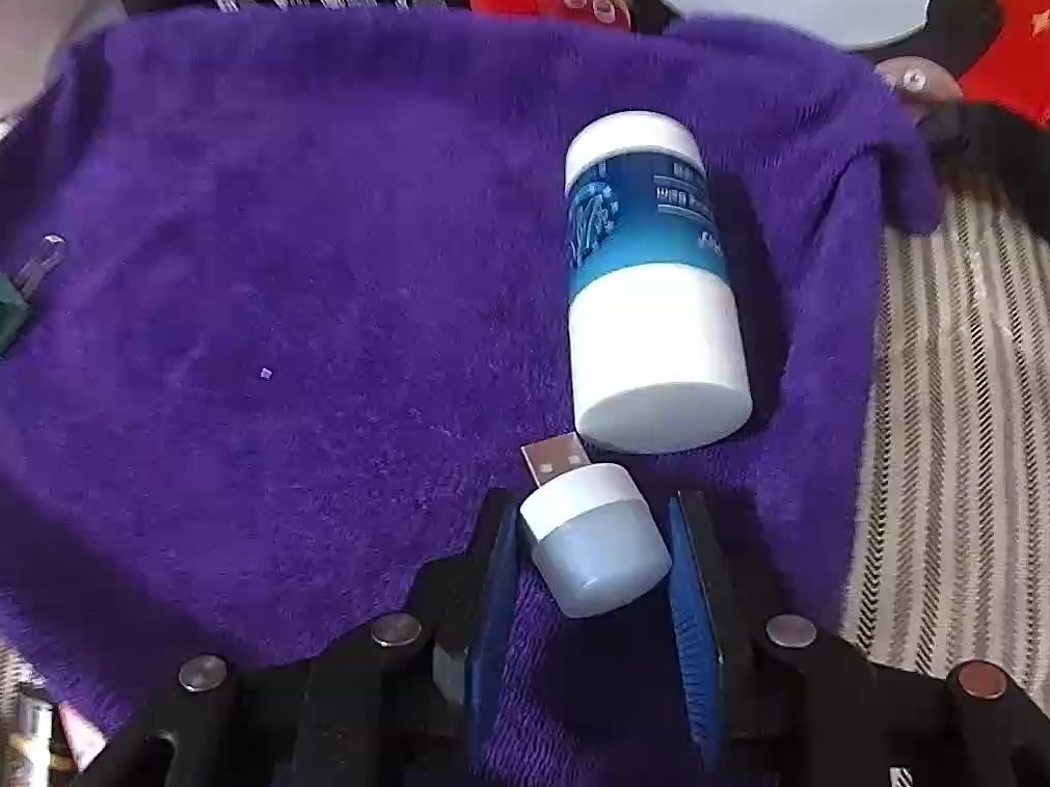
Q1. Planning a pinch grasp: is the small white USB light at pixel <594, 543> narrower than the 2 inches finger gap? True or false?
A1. true

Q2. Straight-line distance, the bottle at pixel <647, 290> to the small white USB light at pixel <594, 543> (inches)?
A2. approximately 2 inches

